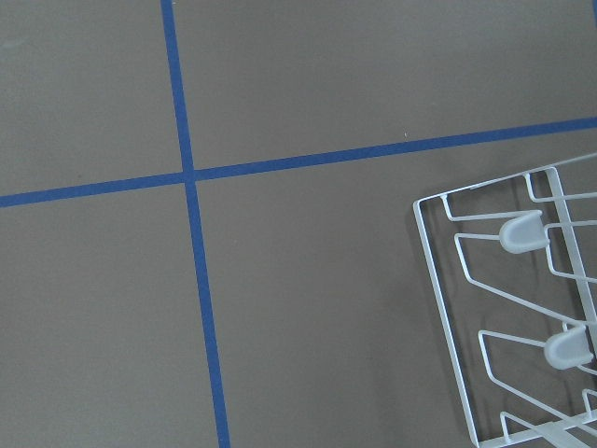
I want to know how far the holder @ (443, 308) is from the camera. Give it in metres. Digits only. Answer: 0.388
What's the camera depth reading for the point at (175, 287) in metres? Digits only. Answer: 0.390
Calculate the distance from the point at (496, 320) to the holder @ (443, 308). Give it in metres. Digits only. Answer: 0.052
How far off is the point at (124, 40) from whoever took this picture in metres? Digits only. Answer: 0.398
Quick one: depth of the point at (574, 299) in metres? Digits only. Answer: 0.395
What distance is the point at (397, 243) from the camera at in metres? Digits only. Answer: 0.395
